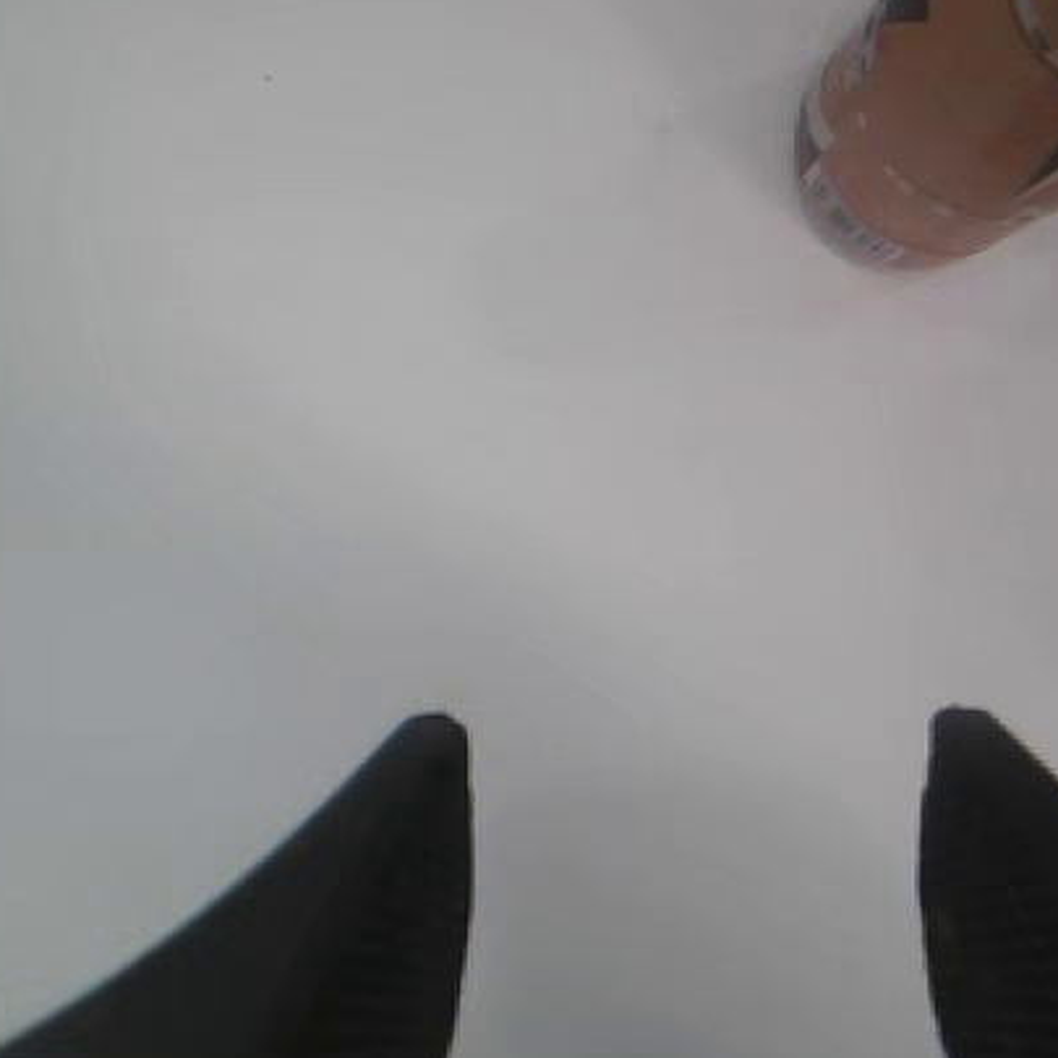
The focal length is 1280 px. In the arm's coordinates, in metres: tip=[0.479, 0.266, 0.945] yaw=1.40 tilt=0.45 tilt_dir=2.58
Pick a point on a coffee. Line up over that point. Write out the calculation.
Coffee: at (1030, 69)
Where the gripper would land: (550, 639)
Error right in the image ≈ 0.068 m
Error up in the image ≈ 0.101 m
Image right, in the arm's axes = (cos(yaw), sin(yaw)) = (cos(1.40), sin(1.40)) = (0.170, 0.985)
Image up, in the arm's axes = (-sin(yaw), cos(yaw)) = (-0.985, 0.170)
Move = error right * image right + error up * image up = 0.068 * (0.170, 0.985) + 0.101 * (-0.985, 0.170) = (-0.088, 0.084) m
Goal = tip + move = (0.479, 0.266) + (-0.088, 0.084) = (0.391, 0.350) m
Distance to move = sqrt((-0.088)^2 + 0.084^2) = 0.122 m
Already lined up (within 0.02 m)? 0.122 >= 0.02, so no
